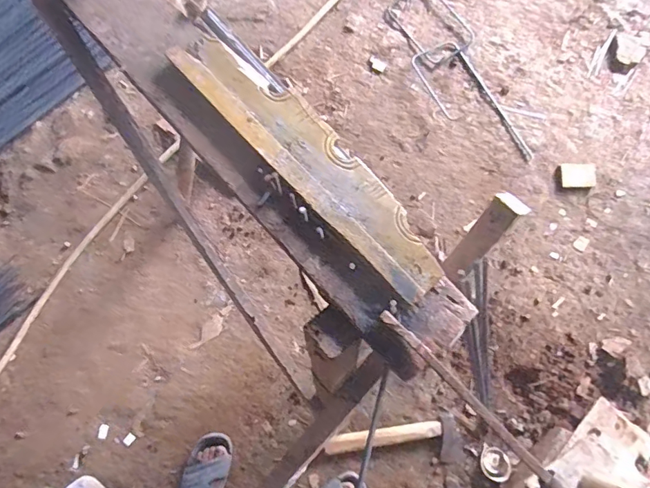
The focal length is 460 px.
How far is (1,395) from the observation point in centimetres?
137.4

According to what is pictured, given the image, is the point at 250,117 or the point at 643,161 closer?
the point at 250,117

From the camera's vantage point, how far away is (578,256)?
133.2 centimetres

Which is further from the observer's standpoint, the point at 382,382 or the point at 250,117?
the point at 382,382

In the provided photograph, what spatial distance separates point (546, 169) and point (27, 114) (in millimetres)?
1822

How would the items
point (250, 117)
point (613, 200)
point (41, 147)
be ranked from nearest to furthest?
point (250, 117)
point (613, 200)
point (41, 147)

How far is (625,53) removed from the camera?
1471mm

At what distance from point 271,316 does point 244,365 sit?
6.34 inches

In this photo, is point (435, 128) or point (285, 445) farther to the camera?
point (435, 128)

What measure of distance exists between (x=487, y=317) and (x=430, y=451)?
401 mm

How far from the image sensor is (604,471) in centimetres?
108.6

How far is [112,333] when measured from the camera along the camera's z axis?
1405 millimetres

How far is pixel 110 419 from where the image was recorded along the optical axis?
1.302 m

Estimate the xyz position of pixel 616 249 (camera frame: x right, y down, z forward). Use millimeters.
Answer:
(852, 15, 1346)

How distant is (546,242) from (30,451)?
5.358 ft

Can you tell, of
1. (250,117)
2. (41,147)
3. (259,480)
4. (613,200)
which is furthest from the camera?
(41,147)

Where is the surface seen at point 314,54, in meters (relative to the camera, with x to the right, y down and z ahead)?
(-0.034, -0.618, 1.501)

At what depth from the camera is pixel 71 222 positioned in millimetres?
1556

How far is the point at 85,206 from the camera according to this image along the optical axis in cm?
154.0

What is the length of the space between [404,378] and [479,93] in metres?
0.876

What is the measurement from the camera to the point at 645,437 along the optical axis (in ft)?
3.712

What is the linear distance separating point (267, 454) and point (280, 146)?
96.0cm

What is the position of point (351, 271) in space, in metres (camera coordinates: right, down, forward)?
(0.031, 0.031, 0.526)
